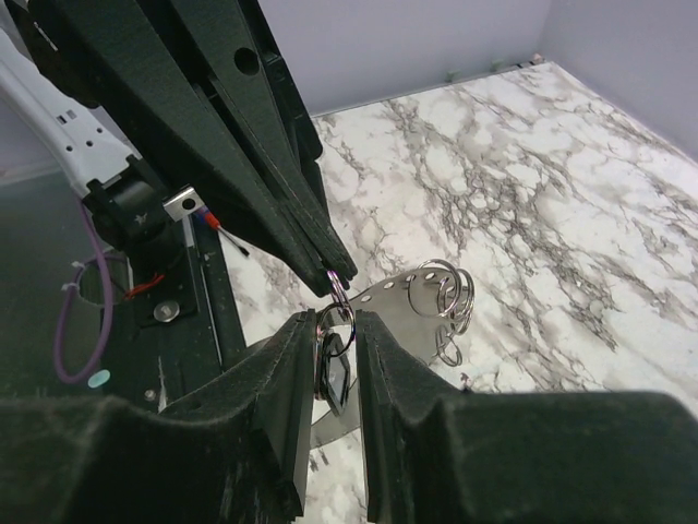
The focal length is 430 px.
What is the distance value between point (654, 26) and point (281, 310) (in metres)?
0.713

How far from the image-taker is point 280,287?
0.530 meters

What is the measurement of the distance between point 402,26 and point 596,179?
0.419 meters

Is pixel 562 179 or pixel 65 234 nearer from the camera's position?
pixel 65 234

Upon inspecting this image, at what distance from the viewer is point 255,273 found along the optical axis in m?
0.545

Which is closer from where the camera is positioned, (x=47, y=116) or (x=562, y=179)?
(x=47, y=116)

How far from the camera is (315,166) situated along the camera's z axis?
0.196 metres

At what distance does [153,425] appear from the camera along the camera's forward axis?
41mm

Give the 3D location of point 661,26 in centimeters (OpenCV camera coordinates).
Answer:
(47.4, -36.6, 64.9)

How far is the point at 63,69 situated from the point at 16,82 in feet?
0.625

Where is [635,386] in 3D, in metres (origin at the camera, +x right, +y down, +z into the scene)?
(0.294, 0.126, 0.439)

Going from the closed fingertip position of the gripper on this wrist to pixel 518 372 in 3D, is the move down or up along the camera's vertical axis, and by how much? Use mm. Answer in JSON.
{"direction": "down", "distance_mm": 95}

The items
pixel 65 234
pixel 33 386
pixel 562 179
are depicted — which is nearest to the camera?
pixel 33 386

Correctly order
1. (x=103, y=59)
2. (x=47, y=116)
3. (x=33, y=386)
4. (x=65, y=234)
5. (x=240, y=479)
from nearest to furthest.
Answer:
(x=240, y=479), (x=103, y=59), (x=47, y=116), (x=33, y=386), (x=65, y=234)

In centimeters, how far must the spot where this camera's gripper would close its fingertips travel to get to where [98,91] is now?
11.8

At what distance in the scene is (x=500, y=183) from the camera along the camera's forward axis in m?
0.631

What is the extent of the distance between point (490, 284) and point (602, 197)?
24.2 cm

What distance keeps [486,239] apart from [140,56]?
49.9 centimetres

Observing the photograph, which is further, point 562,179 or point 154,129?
point 562,179

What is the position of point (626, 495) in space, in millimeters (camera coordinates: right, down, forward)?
(18, 15, 28)

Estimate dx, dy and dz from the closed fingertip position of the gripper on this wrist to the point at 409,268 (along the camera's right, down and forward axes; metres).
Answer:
(0.078, -0.016, 0.392)

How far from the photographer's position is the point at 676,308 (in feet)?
1.620

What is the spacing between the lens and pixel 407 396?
0.245 ft

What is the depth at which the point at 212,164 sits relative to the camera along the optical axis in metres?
0.142

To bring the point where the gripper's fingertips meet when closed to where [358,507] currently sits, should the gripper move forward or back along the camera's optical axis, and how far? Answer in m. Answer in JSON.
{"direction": "forward", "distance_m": 0.232}

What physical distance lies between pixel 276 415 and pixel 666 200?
70.1 cm

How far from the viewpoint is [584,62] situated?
798 mm
